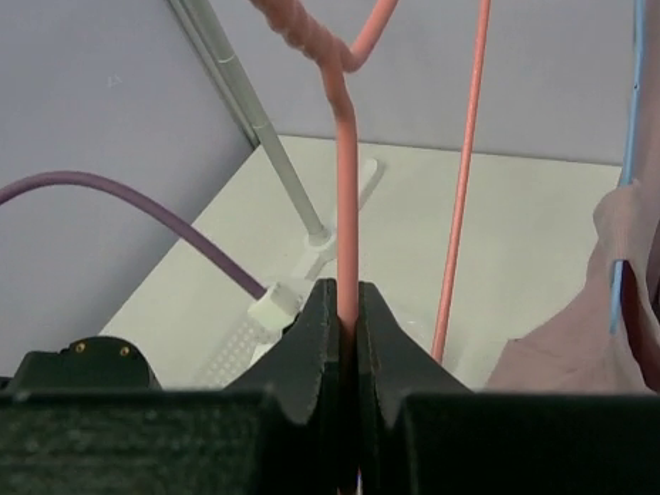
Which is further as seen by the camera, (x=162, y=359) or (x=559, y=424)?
(x=162, y=359)

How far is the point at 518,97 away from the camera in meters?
0.770

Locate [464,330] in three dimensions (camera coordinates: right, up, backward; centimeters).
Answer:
(16.8, -10.3, -69.3)

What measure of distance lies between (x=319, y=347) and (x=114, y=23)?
956 millimetres

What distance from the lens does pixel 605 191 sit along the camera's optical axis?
2.469 feet

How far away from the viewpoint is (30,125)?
835mm

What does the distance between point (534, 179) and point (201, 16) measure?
51.7 centimetres

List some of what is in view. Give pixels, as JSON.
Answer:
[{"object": "hanger", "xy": [347, 157]}]

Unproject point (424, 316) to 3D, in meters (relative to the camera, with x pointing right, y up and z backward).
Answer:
(0.124, -0.090, -0.728)

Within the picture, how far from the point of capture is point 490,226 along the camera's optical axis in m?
0.786

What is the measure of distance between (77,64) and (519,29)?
26.09 inches

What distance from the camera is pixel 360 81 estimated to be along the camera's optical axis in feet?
2.992

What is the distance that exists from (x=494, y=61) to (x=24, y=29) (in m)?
0.670

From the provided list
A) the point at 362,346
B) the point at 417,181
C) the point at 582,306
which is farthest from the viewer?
the point at 417,181

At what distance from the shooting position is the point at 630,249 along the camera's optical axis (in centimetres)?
30.2

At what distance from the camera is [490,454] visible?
32 mm

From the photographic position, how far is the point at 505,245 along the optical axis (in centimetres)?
75.4
